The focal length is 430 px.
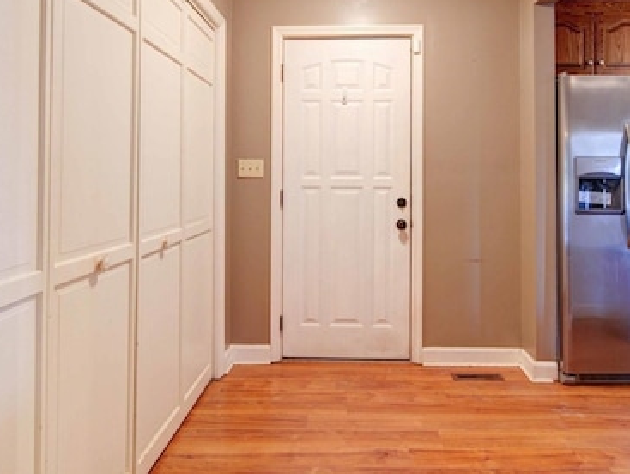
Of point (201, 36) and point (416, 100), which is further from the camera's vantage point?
point (416, 100)

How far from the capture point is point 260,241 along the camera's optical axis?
2.85 m

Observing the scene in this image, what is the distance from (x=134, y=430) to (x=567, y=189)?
94.7 inches

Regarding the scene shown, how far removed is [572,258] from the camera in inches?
97.0

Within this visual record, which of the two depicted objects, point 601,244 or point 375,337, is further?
point 375,337

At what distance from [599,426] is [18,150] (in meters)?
2.60

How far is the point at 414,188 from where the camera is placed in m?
2.72

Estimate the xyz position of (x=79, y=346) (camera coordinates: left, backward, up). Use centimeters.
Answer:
(67, -133, -29)

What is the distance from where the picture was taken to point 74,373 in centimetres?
132

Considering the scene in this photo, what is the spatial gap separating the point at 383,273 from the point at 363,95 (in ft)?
3.81

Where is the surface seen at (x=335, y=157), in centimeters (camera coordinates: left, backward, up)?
(-14, -276, 54)

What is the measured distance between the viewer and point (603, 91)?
7.49 feet

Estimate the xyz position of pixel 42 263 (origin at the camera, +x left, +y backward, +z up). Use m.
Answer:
(0.68, -1.13, -0.05)

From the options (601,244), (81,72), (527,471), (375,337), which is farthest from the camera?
(375,337)

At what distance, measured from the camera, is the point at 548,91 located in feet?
7.86

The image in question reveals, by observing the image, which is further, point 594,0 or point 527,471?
point 594,0

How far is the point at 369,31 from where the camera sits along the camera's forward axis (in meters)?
2.59

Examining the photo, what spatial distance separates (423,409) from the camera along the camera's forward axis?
2354 mm

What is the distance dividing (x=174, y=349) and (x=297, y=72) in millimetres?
1759

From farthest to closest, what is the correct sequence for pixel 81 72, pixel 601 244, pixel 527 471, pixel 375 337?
pixel 375 337 > pixel 601 244 > pixel 527 471 > pixel 81 72

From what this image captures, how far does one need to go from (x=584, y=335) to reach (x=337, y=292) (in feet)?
4.76

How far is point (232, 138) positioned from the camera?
274cm

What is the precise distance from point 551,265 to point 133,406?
2.26 metres
